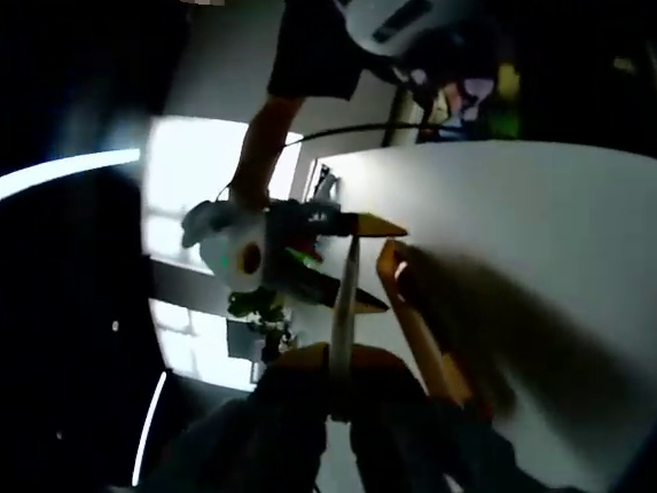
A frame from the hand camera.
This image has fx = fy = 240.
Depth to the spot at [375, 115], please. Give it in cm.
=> 228.2cm
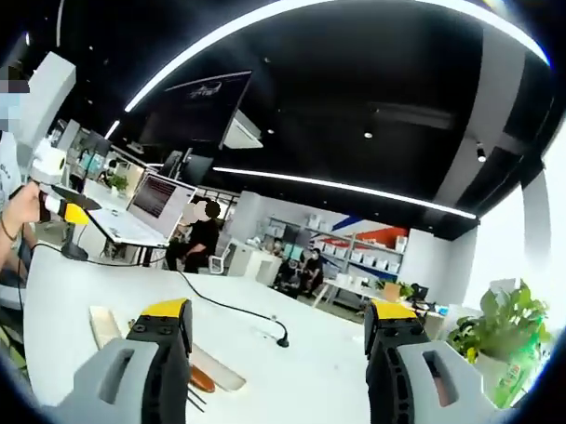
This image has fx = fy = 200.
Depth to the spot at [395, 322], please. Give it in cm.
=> 7.6cm
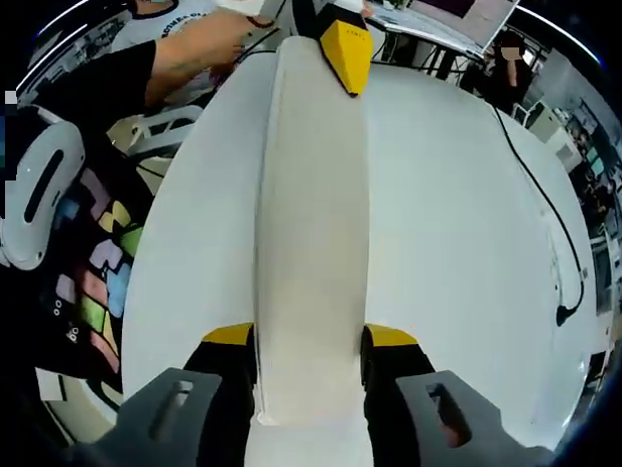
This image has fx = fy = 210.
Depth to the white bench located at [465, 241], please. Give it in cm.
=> 17.8cm
